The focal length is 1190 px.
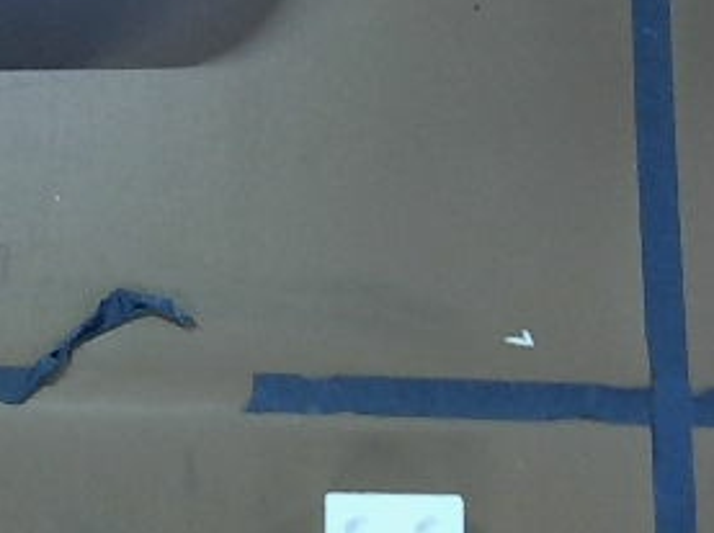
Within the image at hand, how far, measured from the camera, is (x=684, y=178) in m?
0.316

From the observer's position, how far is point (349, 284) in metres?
0.307

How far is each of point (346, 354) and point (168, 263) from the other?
0.052m

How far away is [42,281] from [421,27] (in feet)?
0.398

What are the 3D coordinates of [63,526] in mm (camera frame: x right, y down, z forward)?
(-73, 65, 290)

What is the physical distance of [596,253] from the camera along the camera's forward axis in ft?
1.020

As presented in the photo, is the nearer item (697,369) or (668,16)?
(697,369)

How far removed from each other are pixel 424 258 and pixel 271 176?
4.5 centimetres

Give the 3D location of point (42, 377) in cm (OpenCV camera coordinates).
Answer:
(-8.0, 2.8, 29.6)

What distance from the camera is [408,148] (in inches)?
12.43

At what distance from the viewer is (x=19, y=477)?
0.959 feet

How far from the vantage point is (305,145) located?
315mm

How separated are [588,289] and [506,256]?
0.022m

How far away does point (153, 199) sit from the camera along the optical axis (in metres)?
0.310

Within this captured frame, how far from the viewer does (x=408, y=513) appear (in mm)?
273

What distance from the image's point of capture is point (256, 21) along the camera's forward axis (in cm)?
32.2

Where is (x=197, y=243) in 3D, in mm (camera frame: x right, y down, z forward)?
(-42, -6, 308)

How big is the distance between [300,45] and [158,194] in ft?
0.183

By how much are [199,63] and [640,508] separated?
0.528ft
